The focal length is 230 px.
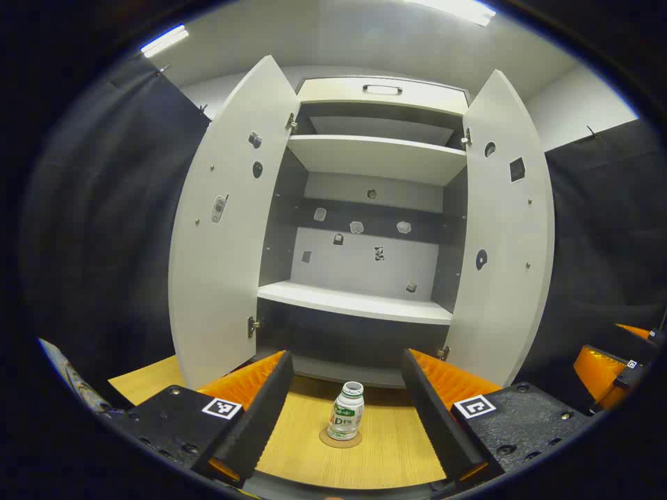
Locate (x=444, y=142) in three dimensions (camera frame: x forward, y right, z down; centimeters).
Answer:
(60.5, 36.8, -42.3)

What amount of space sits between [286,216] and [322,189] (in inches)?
7.99

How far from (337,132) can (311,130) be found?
98 millimetres

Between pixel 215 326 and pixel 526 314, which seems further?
pixel 215 326

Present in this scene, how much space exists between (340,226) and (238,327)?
489 millimetres

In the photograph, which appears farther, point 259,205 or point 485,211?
point 259,205

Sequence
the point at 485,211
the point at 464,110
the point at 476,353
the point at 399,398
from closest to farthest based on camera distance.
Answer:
the point at 476,353 < the point at 485,211 < the point at 464,110 < the point at 399,398

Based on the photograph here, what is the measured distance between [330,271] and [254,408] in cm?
67.8

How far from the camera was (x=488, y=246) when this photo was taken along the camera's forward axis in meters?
0.315

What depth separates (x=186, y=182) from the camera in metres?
0.259

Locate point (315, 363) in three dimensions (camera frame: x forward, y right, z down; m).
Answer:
(0.505, -0.051, 0.333)

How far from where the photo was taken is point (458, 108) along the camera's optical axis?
0.415 m

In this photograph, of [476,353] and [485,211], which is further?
[485,211]

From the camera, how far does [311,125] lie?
2.116 feet

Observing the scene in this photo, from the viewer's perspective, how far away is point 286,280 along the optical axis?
72.3cm

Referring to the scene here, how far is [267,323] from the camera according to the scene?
0.569 m

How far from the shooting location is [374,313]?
443mm

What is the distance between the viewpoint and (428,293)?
0.690m

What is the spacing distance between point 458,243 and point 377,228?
29.6 cm

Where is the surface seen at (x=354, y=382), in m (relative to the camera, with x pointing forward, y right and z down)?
(0.325, 0.032, 0.266)

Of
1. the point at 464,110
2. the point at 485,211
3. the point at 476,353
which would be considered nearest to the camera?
the point at 476,353

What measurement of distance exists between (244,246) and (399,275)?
50.1 cm

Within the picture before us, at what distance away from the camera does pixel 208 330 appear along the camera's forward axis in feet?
1.088
